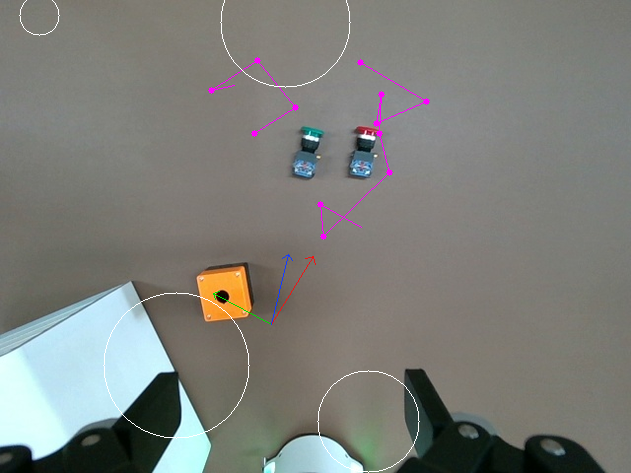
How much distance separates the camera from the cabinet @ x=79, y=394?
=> ~0.456m.
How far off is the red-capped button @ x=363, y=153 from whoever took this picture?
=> ~0.608m.
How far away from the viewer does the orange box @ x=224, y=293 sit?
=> ~0.620m.
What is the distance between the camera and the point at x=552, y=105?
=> ~0.614m.
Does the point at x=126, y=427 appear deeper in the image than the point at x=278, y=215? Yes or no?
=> No.
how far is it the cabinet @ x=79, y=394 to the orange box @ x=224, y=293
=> ~0.235m.
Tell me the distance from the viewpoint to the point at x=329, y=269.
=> ~0.667m.
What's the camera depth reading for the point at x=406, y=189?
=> ~0.641m.
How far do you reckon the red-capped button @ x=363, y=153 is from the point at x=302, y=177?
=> ~0.109m.
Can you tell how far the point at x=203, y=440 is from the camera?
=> ~0.703m.
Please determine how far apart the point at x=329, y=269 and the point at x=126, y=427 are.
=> ~0.558m.
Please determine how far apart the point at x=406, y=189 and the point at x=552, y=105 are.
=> ~0.270m.
